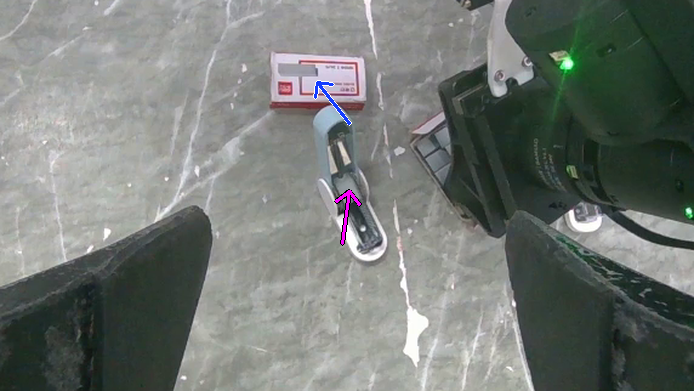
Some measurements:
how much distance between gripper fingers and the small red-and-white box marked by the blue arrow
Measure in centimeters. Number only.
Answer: 24
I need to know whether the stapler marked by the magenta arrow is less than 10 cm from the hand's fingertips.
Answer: no
